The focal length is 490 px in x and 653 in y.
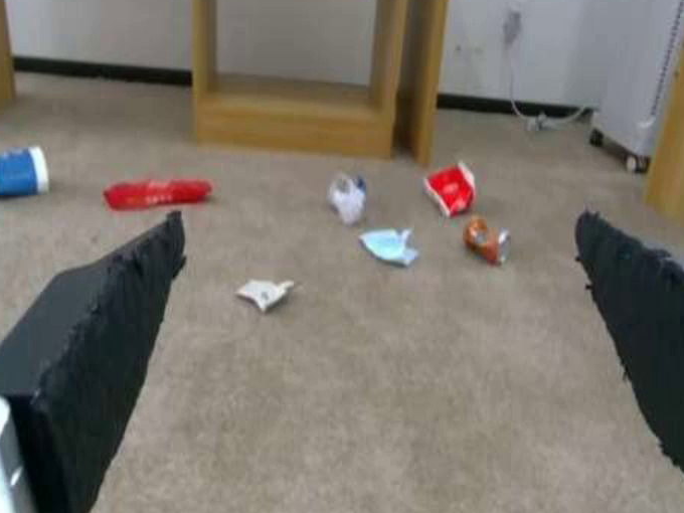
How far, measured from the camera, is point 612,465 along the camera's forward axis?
0.625 meters

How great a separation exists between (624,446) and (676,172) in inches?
35.84

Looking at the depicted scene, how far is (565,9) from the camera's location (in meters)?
1.948

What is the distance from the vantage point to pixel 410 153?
4.900 feet

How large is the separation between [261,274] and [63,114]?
0.975 m

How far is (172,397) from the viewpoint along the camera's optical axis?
0.633 metres

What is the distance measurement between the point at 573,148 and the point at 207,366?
5.142 ft

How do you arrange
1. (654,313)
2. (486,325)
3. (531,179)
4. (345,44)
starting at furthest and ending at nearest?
(345,44), (531,179), (486,325), (654,313)

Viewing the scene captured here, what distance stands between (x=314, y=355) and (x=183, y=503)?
257mm

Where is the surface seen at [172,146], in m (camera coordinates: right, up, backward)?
(-0.473, 0.231, -1.329)

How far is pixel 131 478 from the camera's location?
1.768ft

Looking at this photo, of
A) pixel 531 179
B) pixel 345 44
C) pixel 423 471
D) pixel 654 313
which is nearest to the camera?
pixel 654 313

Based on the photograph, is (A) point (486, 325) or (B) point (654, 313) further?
(A) point (486, 325)

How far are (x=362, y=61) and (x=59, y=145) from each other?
111.7 centimetres

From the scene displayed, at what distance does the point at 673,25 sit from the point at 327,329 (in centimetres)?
138.5

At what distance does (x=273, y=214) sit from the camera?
106.8cm

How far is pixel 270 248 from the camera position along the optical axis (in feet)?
3.144

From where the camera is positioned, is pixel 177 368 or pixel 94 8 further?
pixel 94 8

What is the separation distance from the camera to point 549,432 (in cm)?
65.8

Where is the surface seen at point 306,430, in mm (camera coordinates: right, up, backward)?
(-46, -165, -616)

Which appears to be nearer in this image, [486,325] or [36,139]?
[486,325]

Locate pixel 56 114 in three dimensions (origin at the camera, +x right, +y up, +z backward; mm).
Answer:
(-874, 328, -1450)

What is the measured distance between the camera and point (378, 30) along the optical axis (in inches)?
61.23
